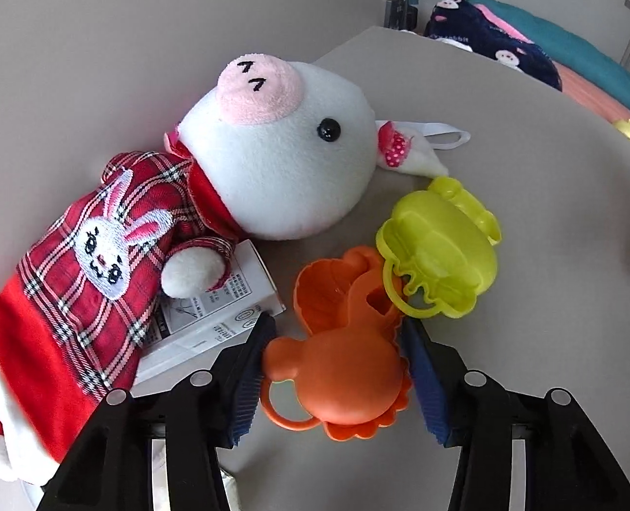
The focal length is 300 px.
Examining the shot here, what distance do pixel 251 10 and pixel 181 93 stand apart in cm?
8.8

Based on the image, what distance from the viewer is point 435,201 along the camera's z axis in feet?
0.372

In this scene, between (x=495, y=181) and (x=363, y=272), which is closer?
(x=363, y=272)

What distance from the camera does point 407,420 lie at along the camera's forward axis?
10.4 cm

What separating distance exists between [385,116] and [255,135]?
155 mm

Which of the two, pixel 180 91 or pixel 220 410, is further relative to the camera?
pixel 180 91

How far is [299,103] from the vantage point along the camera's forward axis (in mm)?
90

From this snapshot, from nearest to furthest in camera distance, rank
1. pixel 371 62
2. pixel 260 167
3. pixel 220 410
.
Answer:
pixel 220 410 → pixel 260 167 → pixel 371 62

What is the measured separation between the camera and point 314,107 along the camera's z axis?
3.65 inches

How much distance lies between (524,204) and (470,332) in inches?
3.97

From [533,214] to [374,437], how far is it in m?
0.161

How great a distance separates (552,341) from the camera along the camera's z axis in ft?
0.370

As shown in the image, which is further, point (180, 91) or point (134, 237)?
point (180, 91)

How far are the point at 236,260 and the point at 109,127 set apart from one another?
110 millimetres

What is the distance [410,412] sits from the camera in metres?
0.106

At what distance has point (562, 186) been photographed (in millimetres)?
166

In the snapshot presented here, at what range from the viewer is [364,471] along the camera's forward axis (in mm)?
95

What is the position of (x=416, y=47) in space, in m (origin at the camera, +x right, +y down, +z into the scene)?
(0.119, -0.257, 0.289)

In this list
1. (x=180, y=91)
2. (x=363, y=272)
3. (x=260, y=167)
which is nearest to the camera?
(x=260, y=167)

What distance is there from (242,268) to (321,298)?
0.033 m

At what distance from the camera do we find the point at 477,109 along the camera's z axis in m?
0.213

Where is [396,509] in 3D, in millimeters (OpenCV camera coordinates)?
(30, 103, 84)

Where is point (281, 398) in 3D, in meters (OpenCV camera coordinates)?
(-0.015, 0.059, 0.113)
